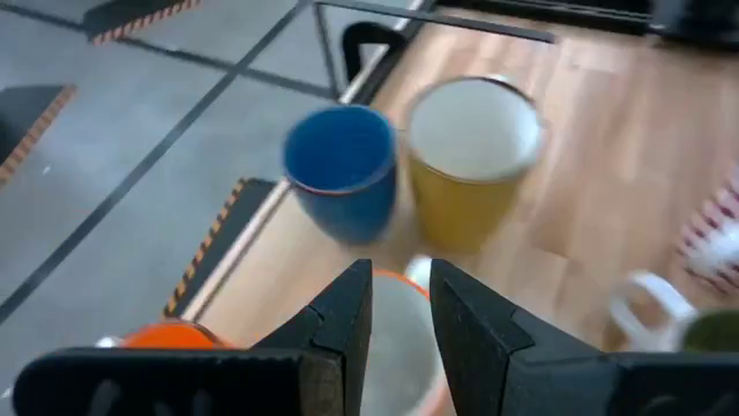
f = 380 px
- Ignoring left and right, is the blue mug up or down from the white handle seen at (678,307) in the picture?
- up
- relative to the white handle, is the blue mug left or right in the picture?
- left
